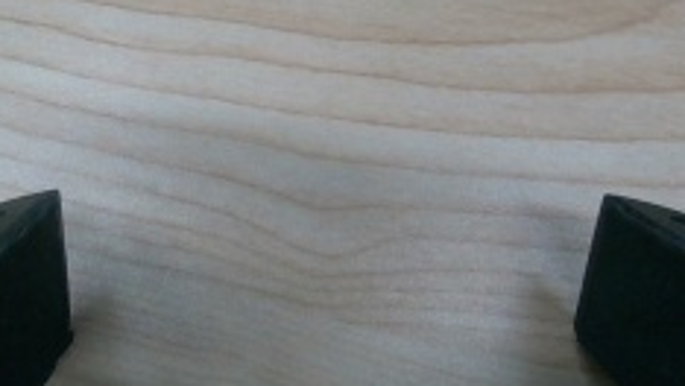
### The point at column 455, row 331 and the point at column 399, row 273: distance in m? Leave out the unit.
0.013

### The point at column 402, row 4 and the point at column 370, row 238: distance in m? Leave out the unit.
0.055

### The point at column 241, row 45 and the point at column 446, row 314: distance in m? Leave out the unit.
0.065

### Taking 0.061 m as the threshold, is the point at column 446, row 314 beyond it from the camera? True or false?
true

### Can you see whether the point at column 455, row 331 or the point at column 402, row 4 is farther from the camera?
point at column 402, row 4

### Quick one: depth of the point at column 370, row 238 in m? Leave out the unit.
0.109

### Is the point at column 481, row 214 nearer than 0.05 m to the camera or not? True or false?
false

